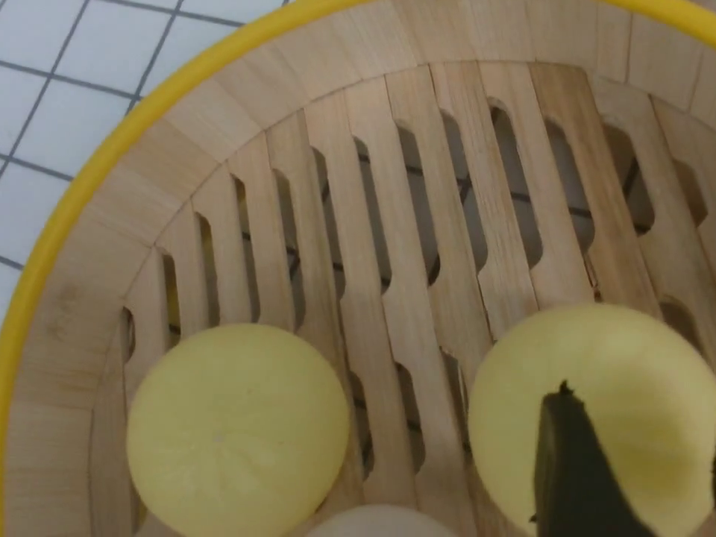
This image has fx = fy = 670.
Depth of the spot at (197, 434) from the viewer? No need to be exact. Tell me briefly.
Close to 162 mm.
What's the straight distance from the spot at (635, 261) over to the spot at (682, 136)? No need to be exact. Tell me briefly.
Estimated: 34 mm.
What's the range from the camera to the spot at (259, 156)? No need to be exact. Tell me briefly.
Roughly 218 mm.
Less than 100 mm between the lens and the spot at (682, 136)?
no
